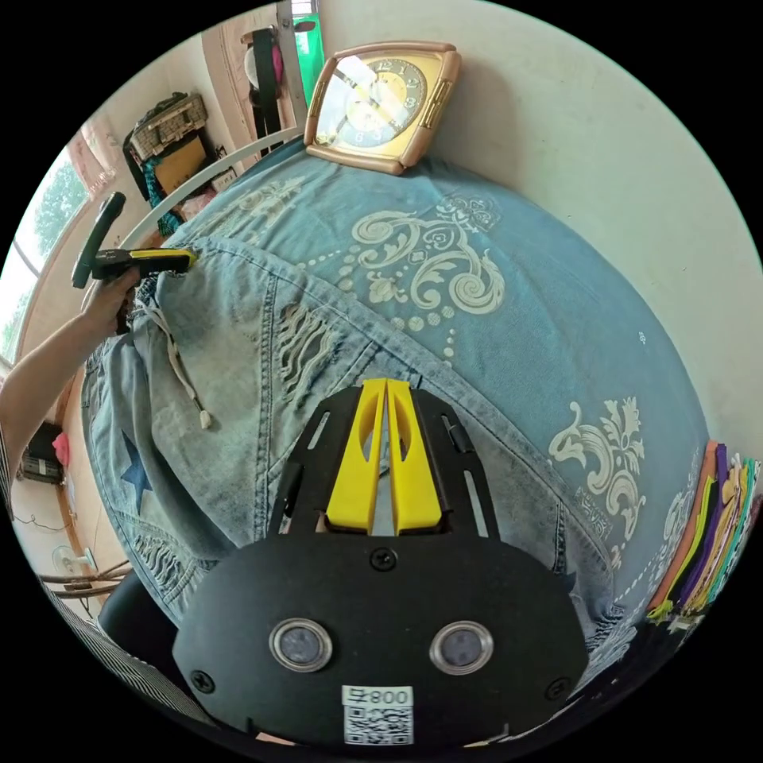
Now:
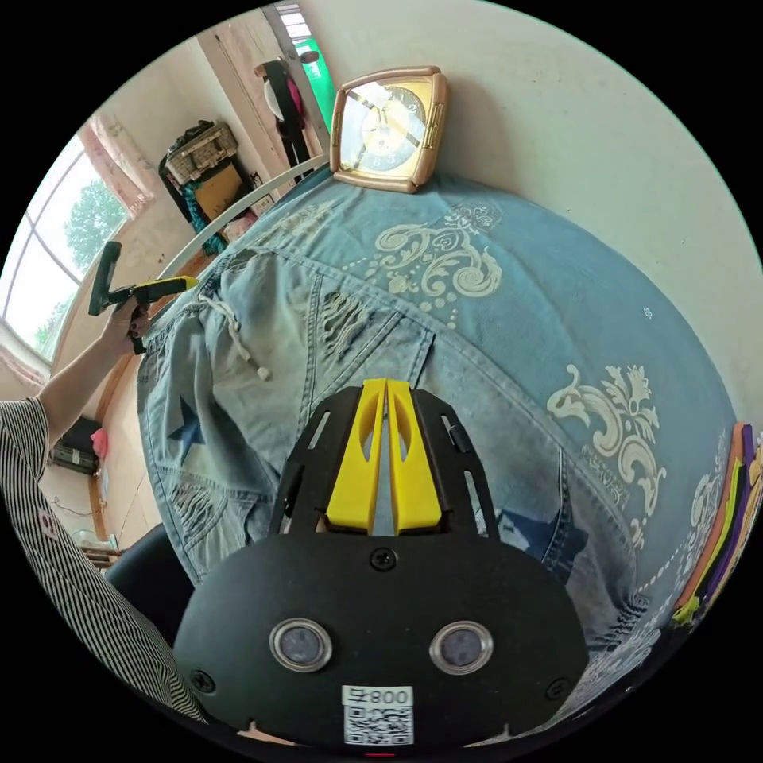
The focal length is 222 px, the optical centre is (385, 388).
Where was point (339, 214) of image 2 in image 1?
[309, 194]
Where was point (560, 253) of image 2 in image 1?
[563, 265]
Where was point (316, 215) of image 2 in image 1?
[281, 193]
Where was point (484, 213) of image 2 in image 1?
[481, 207]
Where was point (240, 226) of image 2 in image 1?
[199, 204]
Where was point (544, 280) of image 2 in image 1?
[548, 298]
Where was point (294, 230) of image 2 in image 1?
[253, 211]
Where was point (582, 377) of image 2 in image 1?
[583, 414]
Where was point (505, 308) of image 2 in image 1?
[508, 331]
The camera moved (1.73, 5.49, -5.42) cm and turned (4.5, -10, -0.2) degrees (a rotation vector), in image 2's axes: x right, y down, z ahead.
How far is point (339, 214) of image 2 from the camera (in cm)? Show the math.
Same point in image 1: (309, 194)
Lens distortion: too large to triangulate
Depth ≈ 39.0 cm
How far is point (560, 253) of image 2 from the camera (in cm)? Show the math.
Same point in image 1: (563, 265)
Lens distortion: too large to triangulate
Depth ≈ 25.4 cm
